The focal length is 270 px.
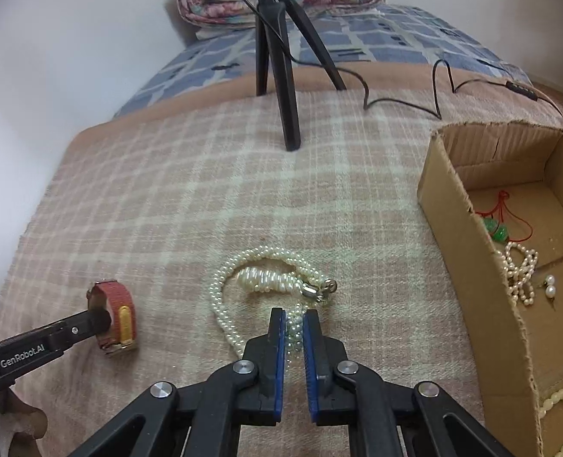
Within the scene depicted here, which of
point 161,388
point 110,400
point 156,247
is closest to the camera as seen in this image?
point 161,388

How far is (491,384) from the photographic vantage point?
8.5 cm

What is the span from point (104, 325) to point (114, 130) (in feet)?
1.317

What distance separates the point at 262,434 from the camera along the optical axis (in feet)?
0.384

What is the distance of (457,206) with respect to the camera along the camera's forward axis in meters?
0.114

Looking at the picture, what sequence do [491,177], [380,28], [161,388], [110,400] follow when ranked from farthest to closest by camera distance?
[380,28] → [491,177] → [110,400] → [161,388]

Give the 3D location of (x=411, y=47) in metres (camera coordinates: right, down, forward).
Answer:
(0.281, -0.410, 0.434)

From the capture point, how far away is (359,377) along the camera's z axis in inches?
2.73

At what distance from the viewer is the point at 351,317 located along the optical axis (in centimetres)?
14.8

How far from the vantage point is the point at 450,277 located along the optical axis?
145 mm

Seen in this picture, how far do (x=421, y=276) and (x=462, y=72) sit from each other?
0.392m

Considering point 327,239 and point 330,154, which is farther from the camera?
point 330,154

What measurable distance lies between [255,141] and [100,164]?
0.267 meters

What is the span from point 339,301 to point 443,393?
10.0 cm

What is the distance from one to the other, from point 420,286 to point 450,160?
0.298ft

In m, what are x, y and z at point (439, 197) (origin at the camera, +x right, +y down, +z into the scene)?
(0.093, -0.020, 0.136)

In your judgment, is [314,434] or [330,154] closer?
[314,434]

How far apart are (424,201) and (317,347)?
0.133 metres

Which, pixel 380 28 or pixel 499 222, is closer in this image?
pixel 499 222

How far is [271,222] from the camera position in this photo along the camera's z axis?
0.658ft

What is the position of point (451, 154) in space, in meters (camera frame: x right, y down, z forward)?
(0.116, -0.053, 0.150)

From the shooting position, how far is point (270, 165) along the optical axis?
0.241m

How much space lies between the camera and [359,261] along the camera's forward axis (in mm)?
168
